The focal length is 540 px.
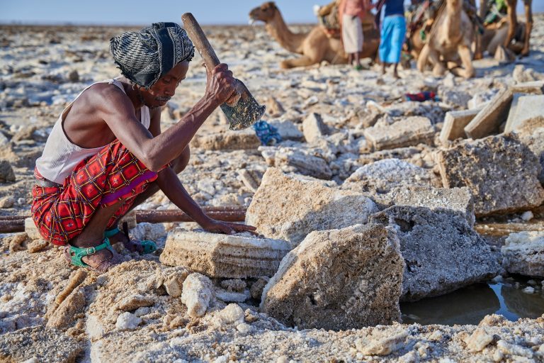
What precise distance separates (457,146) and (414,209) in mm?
1139

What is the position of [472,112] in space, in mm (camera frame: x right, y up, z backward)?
(1945, 669, -5270)

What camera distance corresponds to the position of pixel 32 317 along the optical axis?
2539 mm

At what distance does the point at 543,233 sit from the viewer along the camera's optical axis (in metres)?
3.21

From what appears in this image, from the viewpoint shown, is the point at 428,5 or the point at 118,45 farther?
the point at 428,5

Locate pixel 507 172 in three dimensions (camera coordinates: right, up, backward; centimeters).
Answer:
(169, 6, -391)

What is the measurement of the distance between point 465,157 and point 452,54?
7018mm

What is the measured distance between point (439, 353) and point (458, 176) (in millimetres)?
2134

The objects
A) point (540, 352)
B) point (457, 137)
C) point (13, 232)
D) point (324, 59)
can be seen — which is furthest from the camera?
point (324, 59)

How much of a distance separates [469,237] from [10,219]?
2795mm

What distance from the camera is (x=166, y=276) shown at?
2518 millimetres

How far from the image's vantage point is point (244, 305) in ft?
8.32

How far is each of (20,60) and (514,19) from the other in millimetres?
12199

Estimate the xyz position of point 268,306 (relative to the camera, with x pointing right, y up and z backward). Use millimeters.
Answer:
(-17, -558, -2430)

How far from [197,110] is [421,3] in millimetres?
10300

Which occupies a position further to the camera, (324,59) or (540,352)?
(324,59)

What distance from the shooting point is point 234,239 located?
256cm

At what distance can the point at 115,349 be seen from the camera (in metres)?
2.14

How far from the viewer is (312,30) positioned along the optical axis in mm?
12750

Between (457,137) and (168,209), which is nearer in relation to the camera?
(168,209)

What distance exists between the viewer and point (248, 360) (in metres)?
2.00

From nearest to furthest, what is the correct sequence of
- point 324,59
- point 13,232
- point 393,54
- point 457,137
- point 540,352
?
point 540,352
point 13,232
point 457,137
point 393,54
point 324,59

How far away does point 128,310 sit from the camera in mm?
2422
